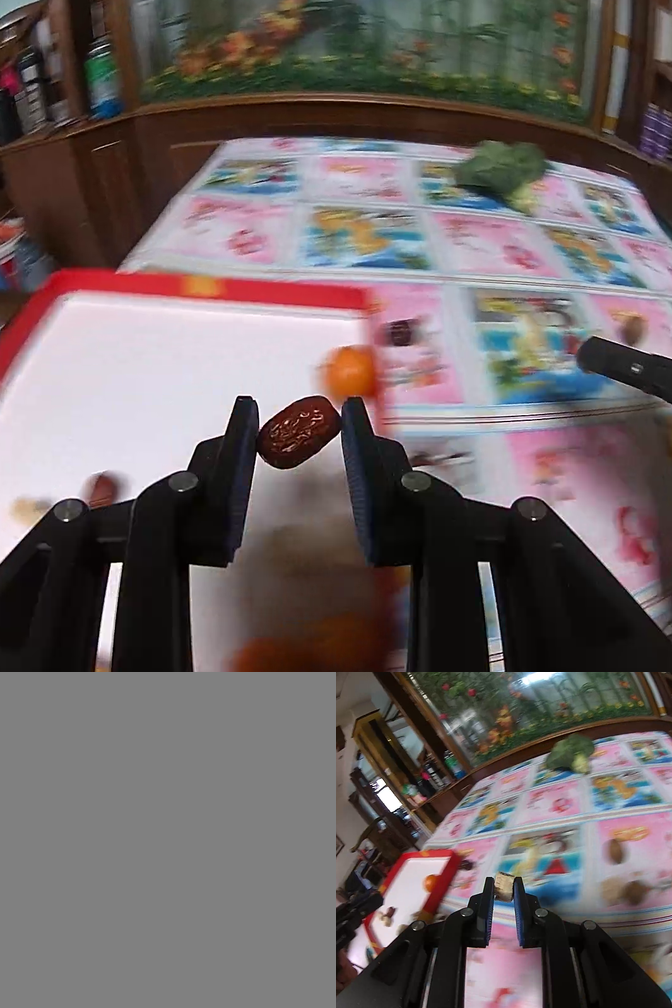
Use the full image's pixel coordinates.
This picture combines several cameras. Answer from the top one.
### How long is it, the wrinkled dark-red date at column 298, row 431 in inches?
1.0 inches.

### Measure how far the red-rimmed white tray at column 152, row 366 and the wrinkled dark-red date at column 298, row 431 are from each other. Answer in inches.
6.7 inches.

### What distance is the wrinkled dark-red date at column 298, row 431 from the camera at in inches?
4.3 inches.

